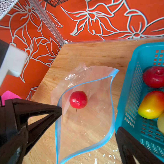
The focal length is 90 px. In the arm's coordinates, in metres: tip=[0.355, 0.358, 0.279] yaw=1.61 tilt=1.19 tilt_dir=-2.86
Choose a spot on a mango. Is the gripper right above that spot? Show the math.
Mango: at (153, 104)
Where the gripper would land: (117, 146)
Gap right in the image ≈ 0.120 m
Gap up in the image ≈ 0.078 m
Image right, in the arm's axes = (cos(yaw), sin(yaw)) = (cos(1.61), sin(1.61)) = (-0.039, 0.999)
Image up, in the arm's axes = (-sin(yaw), cos(yaw)) = (-0.999, -0.039)
Move = gap right · image right + gap up · image up = 0.120 · (-0.039, 0.999) + 0.078 · (-0.999, -0.039) = (-0.083, 0.117) m
New position = tip + move = (0.355, 0.358) + (-0.083, 0.117) = (0.272, 0.475) m
Distance to move = √((-0.083)² + 0.117²) = 0.143 m
Lined up (within 0.02 m)? 0.143 ≥ 0.02, so no
